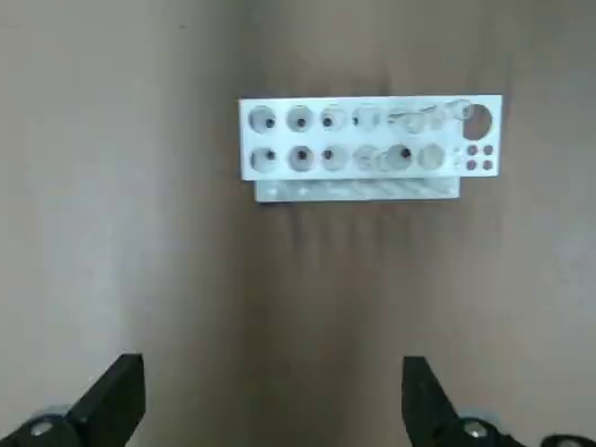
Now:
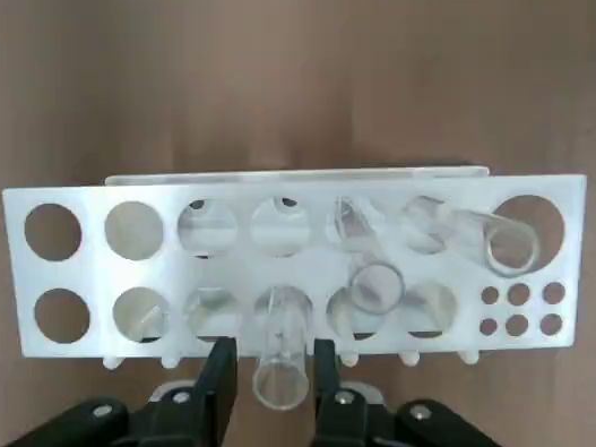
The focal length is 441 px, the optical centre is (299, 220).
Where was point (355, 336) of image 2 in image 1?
[398, 169]
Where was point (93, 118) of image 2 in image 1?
[244, 76]
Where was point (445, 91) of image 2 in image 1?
[440, 62]
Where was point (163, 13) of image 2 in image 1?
[286, 17]
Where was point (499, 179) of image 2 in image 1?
[463, 96]
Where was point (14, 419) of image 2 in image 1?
[186, 255]
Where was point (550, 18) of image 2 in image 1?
[497, 23]
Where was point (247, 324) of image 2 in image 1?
[349, 163]
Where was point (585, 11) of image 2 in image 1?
[516, 20]
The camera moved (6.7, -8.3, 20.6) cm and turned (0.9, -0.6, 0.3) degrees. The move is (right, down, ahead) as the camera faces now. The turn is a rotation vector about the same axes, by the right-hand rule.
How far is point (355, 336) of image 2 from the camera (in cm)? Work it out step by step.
In image 1: (398, 169)
Lens distortion: small
Corrected for the turn = (398, 169) rotated by (-0.9, 0.6, -0.3) degrees = (402, 175)
Parallax in y = 175 - 336 = -161 px
Pixels from centre = 175 - 220 = -45 px
Depth = (focal length * move down - pixels from centre * move ahead) / parallax = (441 * (-8.3) - (-45) * 20.6) / (-161) = (-3660.3 - (-927)) / (-161) = -2733.3 / (-161) = 17.0 cm
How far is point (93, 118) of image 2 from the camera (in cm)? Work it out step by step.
In image 1: (244, 76)
Lens distortion: small
Corrected for the turn = (244, 76) rotated by (-0.9, 0.6, -0.3) degrees = (248, 84)
Parallax in x = 248 - 93 = 155 px
Pixels from centre = 248 - 299 = -51 px
Depth = (focal length * move right - pixels from centre * move ahead) / parallax = (441 * 6.7 - (-51) * 20.6) / 155 = (2954.7 - (-1050.6)) / 155 = 4005.3 / 155 = 25.8 cm
